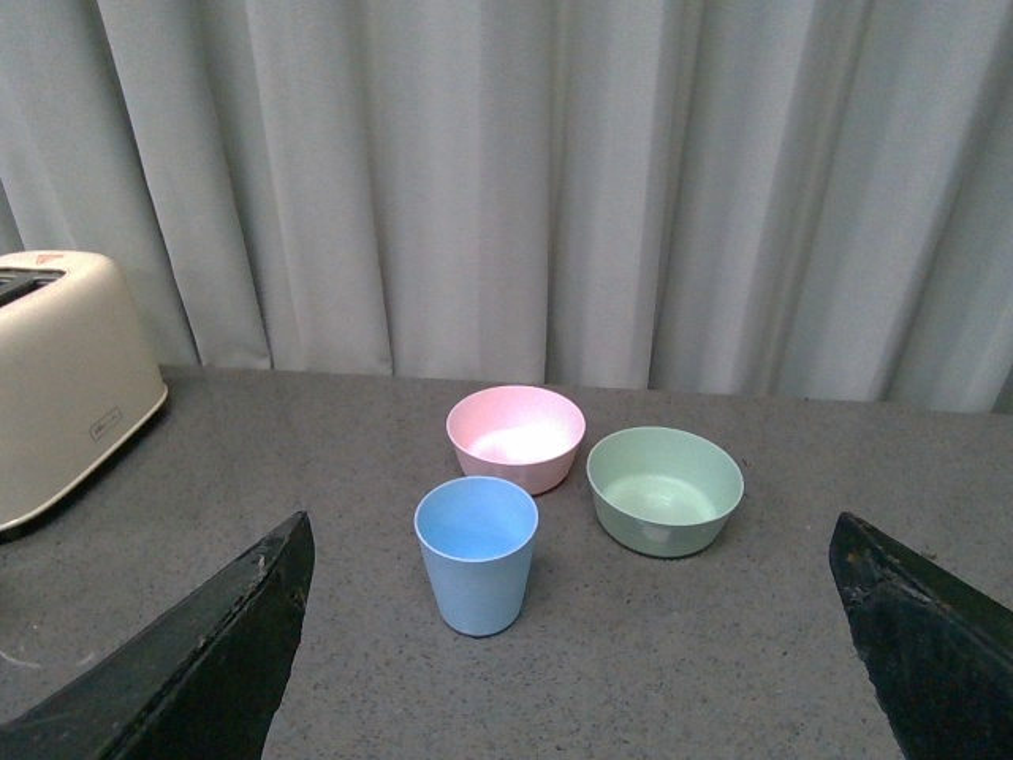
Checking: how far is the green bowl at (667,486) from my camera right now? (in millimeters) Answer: approximately 534 mm
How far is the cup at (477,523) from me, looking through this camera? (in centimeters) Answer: approximately 43.7 cm
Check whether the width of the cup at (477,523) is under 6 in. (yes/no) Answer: yes
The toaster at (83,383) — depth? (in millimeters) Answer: approximately 528 mm
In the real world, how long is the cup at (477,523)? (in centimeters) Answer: approximately 10.2 cm
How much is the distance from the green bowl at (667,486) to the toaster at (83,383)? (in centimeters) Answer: approximately 50.1 cm
